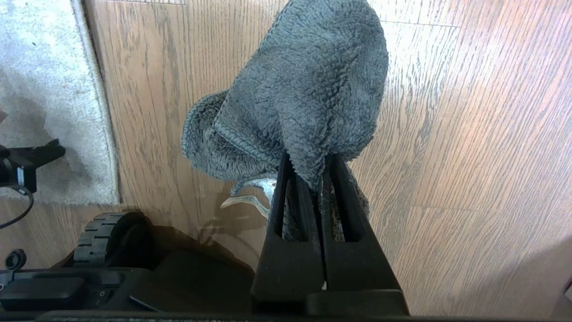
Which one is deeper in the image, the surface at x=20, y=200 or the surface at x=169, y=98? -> the surface at x=20, y=200
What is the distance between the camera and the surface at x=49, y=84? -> around 43.5 cm
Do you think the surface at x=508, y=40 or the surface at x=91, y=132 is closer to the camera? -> the surface at x=508, y=40
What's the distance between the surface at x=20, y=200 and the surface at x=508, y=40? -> around 85.8 cm
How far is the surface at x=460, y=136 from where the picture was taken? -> around 45.6 cm
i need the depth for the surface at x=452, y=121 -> around 44.6 cm
